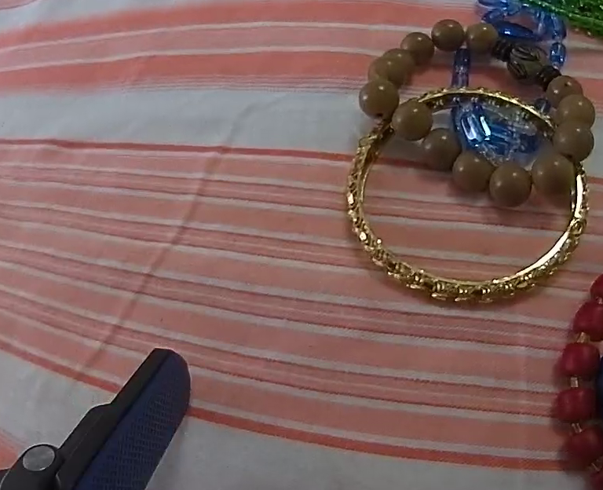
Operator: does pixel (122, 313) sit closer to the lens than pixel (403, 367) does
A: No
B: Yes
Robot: A
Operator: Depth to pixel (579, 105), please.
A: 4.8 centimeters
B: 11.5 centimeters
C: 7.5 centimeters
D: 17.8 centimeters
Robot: B
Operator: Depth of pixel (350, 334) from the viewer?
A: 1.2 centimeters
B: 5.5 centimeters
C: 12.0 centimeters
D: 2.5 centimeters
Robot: C
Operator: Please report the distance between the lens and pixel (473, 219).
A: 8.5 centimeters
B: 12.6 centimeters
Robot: B
